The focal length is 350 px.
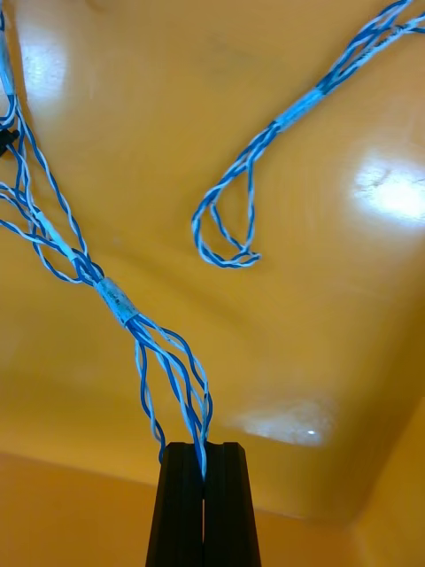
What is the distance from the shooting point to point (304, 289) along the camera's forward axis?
0.502ft

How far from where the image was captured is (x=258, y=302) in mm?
154

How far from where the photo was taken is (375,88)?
13.0cm

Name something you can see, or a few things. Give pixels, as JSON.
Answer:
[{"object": "cable", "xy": [115, 297]}]

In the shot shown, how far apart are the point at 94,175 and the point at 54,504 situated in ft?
0.493

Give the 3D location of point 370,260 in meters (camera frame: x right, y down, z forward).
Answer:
(0.072, -0.010, 0.150)

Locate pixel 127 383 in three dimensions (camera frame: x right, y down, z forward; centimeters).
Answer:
(-3.6, 4.7, 16.5)

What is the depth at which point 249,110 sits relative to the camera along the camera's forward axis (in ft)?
0.432

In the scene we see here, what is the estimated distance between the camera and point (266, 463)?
18.2 centimetres

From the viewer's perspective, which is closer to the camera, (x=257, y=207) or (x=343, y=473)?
(x=257, y=207)

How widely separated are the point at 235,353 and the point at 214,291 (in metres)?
0.032

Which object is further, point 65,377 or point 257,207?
point 65,377

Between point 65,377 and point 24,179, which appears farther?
point 65,377

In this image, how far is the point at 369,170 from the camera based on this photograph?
13.9 centimetres

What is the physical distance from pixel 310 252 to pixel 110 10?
0.117 m

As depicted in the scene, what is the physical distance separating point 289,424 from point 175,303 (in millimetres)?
86

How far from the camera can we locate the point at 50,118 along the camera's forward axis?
0.429ft

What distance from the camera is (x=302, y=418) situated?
17.4 centimetres
